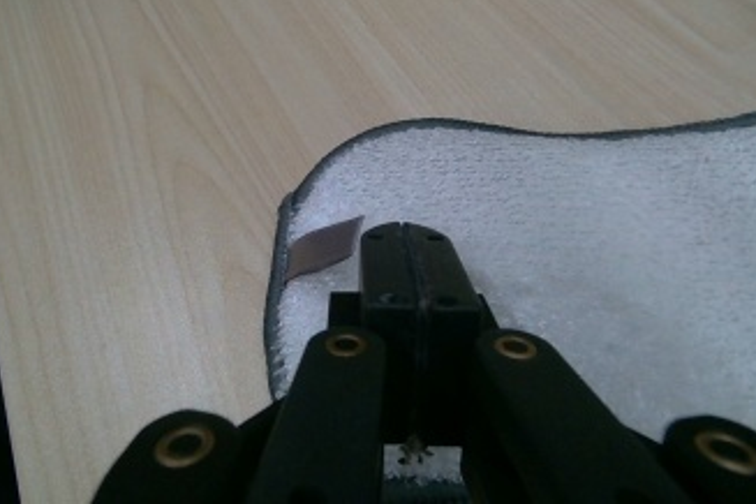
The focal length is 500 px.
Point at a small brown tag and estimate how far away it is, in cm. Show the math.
Location: (322, 248)
Edges: (317, 228), (331, 265)
Size in the image = √((331 − 317)² + (265 − 228)²) = 40 px
Real size ≈ 1.2 cm
Distance = focal length × real size / size in the image = 500 × 1.2 / 40 = 15.0 cm
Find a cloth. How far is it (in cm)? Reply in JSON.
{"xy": [613, 239], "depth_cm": 13.0}
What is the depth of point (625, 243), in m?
0.129
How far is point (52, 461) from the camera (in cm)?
12.6
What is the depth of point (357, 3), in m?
0.183
